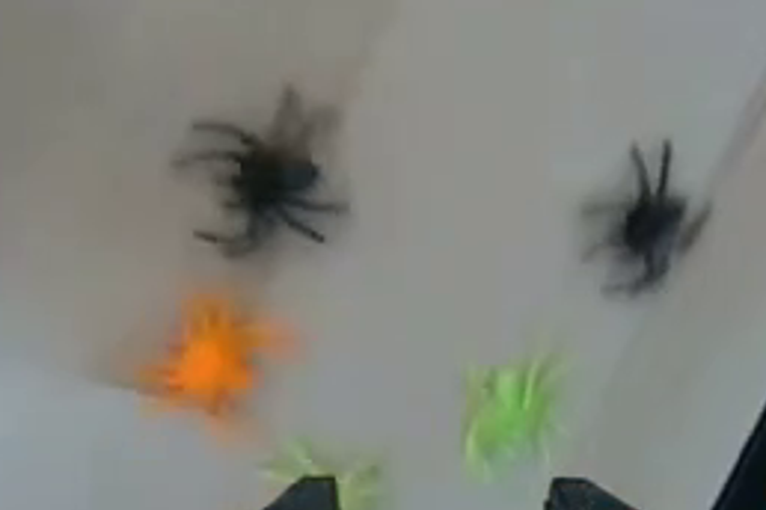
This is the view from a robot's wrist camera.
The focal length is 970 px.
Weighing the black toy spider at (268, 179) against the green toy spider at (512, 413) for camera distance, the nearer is the black toy spider.
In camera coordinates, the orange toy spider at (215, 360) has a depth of 0.199 m.
